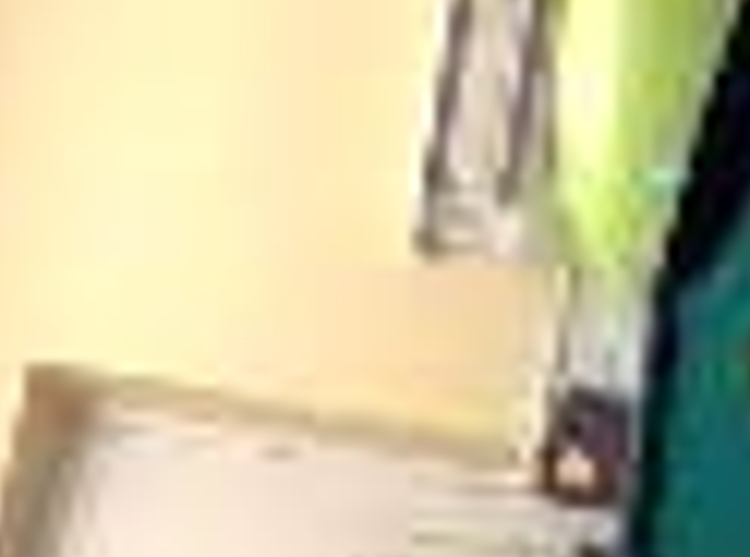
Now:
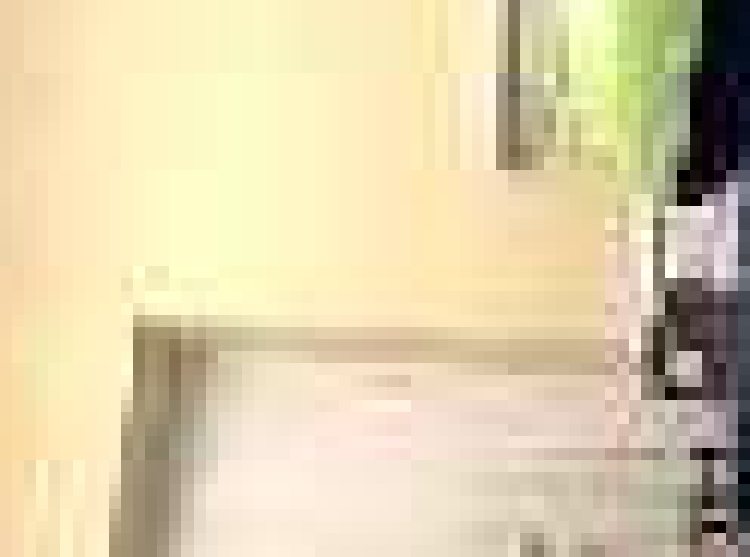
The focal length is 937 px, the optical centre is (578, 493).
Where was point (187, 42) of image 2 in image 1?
[121, 90]
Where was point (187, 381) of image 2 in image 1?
[72, 435]
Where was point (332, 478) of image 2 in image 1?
[211, 546]
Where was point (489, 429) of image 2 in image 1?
[372, 514]
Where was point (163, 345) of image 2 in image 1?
[53, 395]
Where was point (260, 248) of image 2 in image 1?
[165, 306]
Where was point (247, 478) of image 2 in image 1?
[125, 536]
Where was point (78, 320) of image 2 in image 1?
out of view
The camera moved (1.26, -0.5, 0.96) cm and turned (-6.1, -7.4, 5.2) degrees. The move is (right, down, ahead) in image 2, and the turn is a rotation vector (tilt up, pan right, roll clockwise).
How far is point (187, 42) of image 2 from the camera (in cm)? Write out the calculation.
Same point in image 1: (121, 90)
Lens distortion: too large to triangulate
Estimated depth ≈ 299.8 cm
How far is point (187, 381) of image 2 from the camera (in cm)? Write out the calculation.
Same point in image 1: (72, 435)
Lens distortion: too large to triangulate
Estimated depth ≈ 364.1 cm
